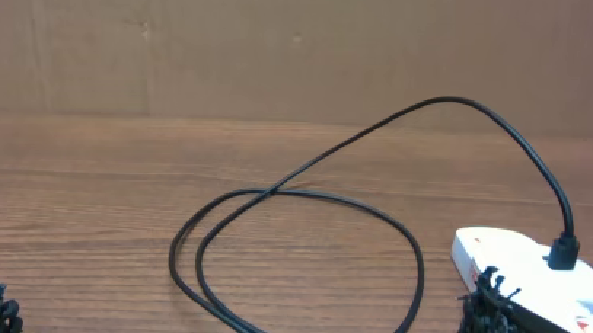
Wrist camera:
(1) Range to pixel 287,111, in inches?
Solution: 24.9 inches
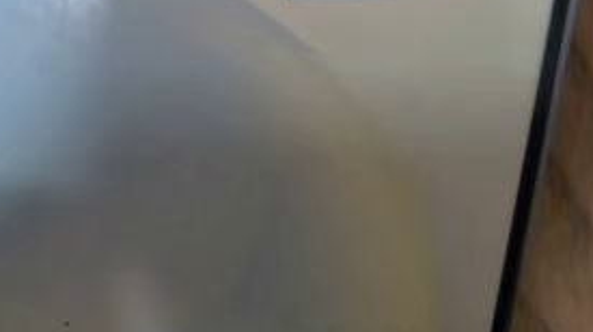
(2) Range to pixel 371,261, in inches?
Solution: 3.2 inches
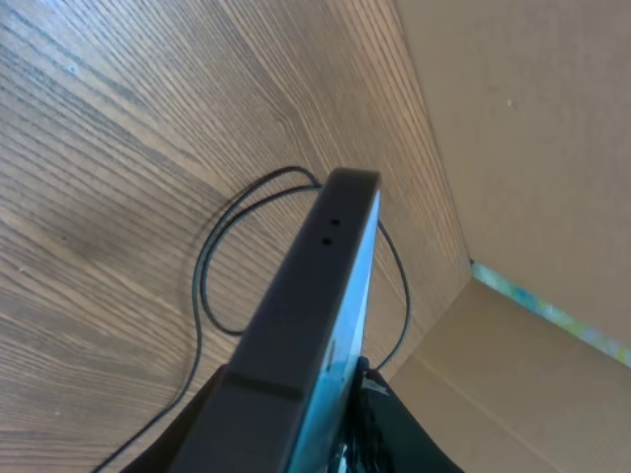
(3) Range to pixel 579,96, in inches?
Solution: 15.2 inches
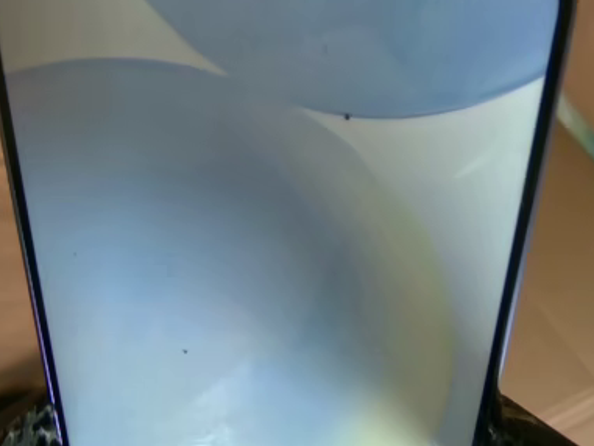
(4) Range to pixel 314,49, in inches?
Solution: 2.6 inches
